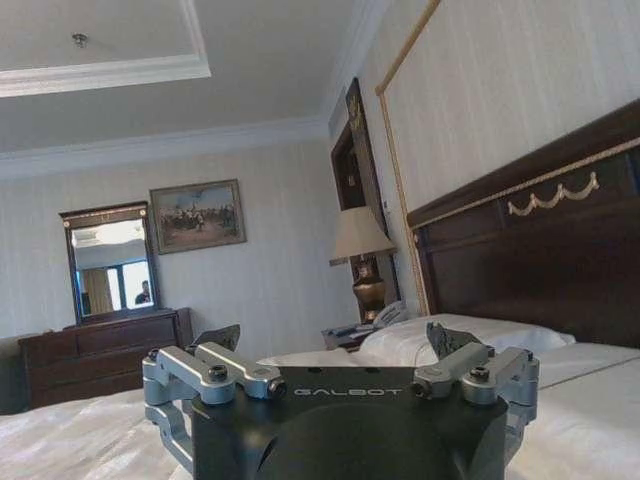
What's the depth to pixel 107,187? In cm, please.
357.5 cm
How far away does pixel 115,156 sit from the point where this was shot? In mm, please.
3612 mm
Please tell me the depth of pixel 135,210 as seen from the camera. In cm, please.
355.3 cm
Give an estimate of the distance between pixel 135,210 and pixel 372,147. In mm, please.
2239 mm
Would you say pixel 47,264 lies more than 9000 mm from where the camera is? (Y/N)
N
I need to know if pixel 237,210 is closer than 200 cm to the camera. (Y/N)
N
